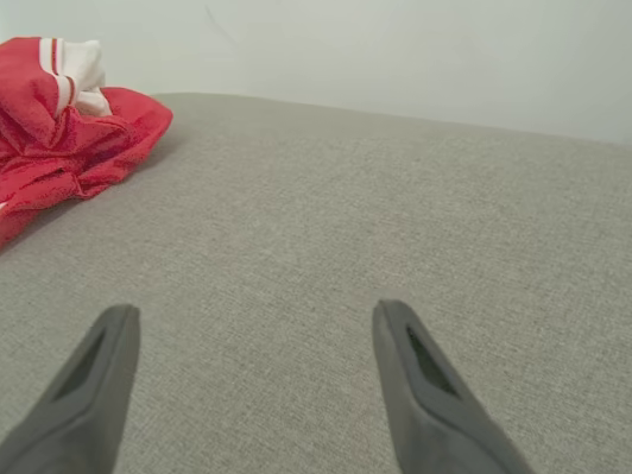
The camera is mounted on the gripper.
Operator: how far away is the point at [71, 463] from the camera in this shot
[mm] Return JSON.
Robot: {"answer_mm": 75}
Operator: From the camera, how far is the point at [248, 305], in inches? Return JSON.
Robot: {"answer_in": 10.4}
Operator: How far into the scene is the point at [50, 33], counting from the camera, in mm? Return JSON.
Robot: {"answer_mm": 937}
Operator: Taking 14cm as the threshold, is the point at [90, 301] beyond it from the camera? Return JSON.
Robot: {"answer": true}
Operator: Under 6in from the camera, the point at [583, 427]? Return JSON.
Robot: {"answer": false}
